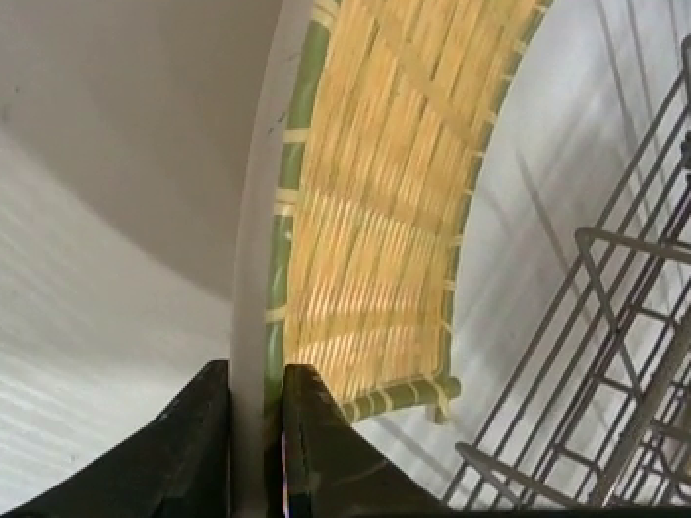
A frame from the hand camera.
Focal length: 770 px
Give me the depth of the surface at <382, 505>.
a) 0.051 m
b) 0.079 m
b) 0.079 m
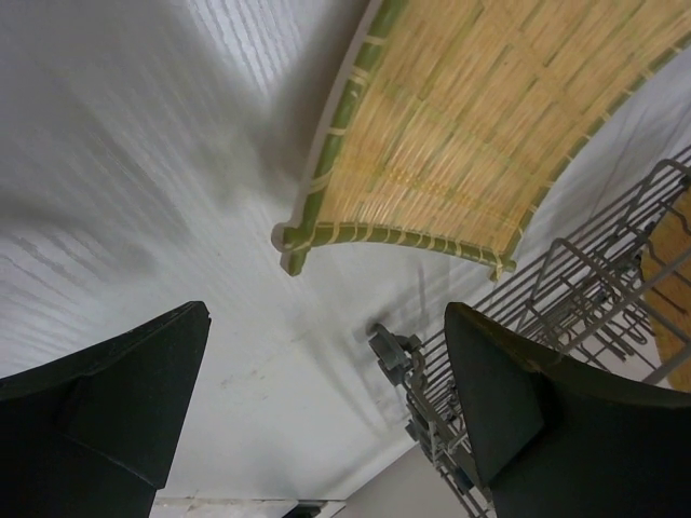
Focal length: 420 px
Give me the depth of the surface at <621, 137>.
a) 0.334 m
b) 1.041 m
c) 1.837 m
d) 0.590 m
a) 0.334 m
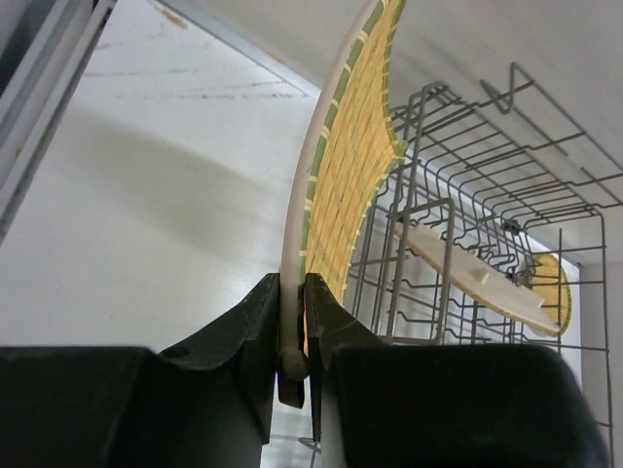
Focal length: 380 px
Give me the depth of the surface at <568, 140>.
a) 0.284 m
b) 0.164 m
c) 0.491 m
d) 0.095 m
c) 0.491 m
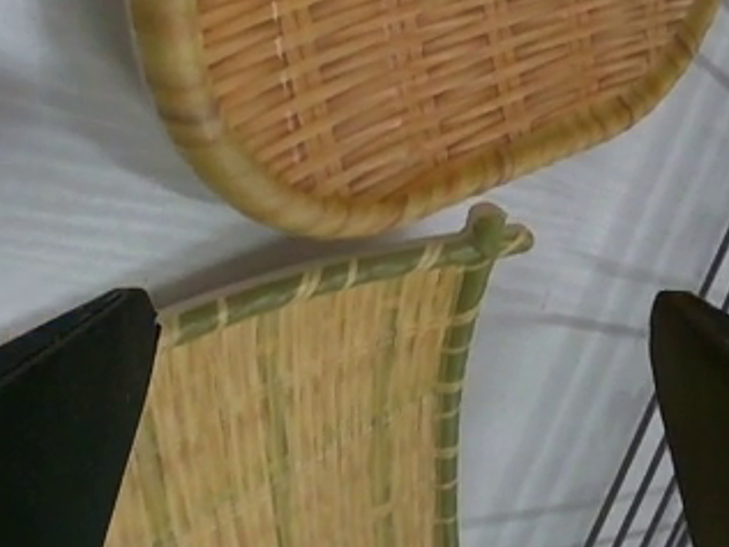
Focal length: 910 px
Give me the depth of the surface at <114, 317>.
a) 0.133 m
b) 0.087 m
a) 0.133 m
